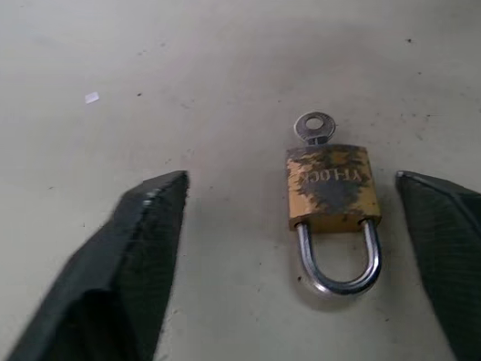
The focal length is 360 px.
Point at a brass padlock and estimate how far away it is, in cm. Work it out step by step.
Location: (331, 186)
Edges: (289, 205), (376, 202)
Apparent size = sqrt((376 - 289)^2 + (205 - 202)^2) = 87 px
Physical size ≈ 2.2 cm
Depth = focal length * physical size / apparent size = 360 * 2.2 / 87 = 9.1 cm
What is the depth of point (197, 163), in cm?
11.1
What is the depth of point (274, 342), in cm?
8.0
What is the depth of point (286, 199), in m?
0.102
